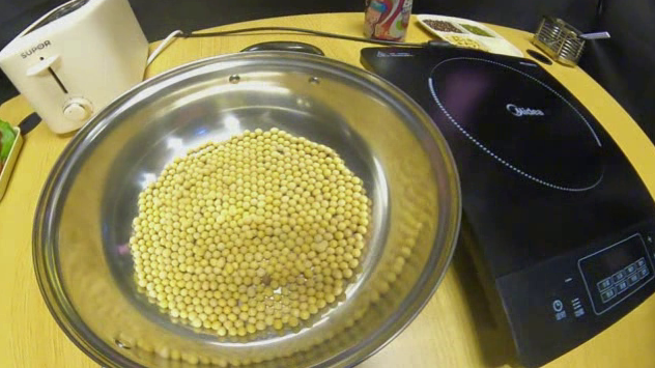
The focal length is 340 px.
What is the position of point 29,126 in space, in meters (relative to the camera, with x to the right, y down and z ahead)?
(-0.422, -0.130, 0.336)

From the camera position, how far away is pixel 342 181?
24.0 cm

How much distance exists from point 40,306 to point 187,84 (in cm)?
24.5

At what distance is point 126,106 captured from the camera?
22.1cm

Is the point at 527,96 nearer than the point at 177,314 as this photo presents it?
No

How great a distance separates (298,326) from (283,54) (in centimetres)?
22.1

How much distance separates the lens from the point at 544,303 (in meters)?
0.16

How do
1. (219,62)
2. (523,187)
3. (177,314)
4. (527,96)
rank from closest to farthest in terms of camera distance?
1. (177,314)
2. (523,187)
3. (219,62)
4. (527,96)

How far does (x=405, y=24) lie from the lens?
0.41m

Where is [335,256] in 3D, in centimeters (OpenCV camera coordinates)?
(0.5, 5.2, 20.7)

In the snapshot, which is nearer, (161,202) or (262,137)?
(161,202)

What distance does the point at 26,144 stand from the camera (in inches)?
12.29

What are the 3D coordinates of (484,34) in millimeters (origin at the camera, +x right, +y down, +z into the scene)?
(267, -304, 471)

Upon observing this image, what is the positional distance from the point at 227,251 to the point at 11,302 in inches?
9.00

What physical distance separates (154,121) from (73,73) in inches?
5.66

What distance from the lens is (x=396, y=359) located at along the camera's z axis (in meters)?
0.18

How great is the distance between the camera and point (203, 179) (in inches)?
9.47

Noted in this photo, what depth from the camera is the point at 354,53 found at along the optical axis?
41.3 cm

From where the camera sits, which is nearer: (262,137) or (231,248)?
(231,248)

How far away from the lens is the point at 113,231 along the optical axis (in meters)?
0.20

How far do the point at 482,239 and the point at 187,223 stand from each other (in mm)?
197

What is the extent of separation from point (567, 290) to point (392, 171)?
0.15 metres

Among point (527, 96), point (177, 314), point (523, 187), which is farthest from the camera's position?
point (527, 96)
